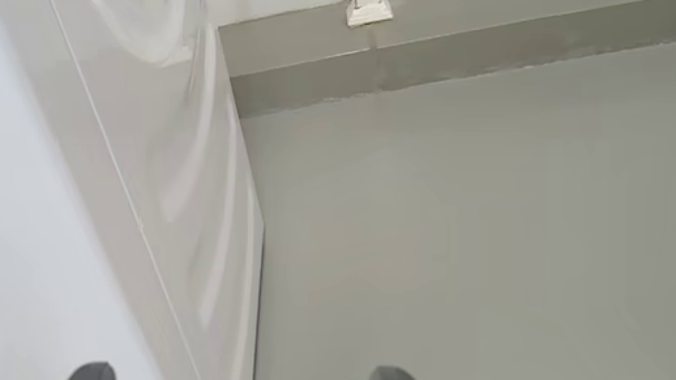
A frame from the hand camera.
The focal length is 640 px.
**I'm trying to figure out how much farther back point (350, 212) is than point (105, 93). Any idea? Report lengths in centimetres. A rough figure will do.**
Depth difference is 50 cm.

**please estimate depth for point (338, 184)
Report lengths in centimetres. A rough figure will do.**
Roughly 87 cm.

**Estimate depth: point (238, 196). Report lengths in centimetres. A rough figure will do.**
Approximately 64 cm.

